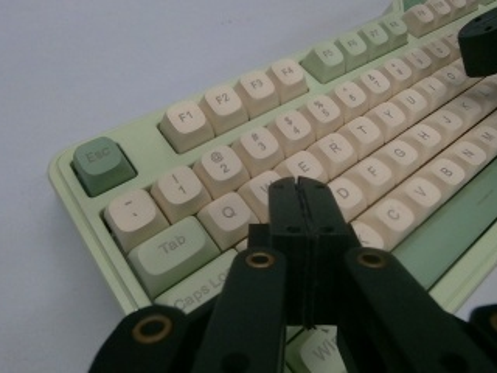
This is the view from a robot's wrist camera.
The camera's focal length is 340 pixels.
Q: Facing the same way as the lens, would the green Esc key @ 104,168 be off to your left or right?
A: left
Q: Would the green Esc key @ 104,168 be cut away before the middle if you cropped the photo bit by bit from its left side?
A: yes
